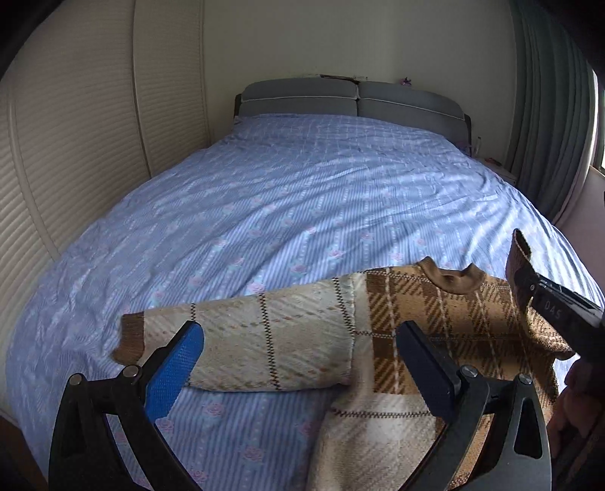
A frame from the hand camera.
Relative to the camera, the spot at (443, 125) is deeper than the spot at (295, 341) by 101.2cm.
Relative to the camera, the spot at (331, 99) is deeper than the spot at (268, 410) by 119.7cm.
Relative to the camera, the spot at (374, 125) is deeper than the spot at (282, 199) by 68.4cm.
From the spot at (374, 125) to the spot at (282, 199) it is 108.1cm.
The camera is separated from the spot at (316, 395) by 21.5cm.
